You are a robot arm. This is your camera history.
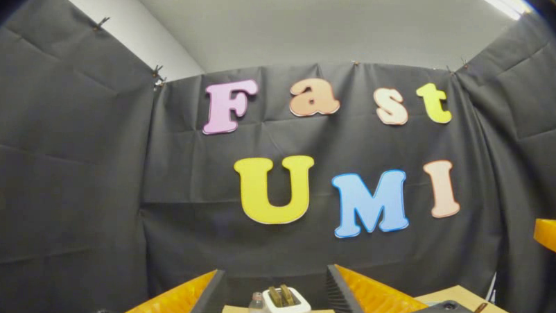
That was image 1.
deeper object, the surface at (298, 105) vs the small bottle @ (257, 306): the surface at (298, 105)
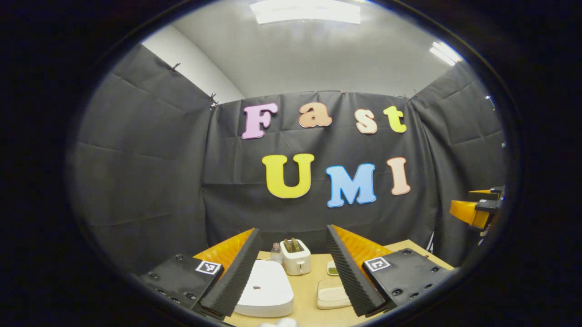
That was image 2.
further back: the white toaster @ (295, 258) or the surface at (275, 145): the surface at (275, 145)
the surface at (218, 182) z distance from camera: 105.3 centimeters
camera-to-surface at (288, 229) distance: 94.1 centimeters
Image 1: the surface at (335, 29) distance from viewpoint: 223.7 centimeters
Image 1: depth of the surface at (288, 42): 256.3 centimeters
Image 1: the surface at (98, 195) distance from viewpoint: 73.7 centimeters
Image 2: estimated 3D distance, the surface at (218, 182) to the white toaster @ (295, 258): 85.0 centimeters
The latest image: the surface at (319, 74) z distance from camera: 222.5 centimeters
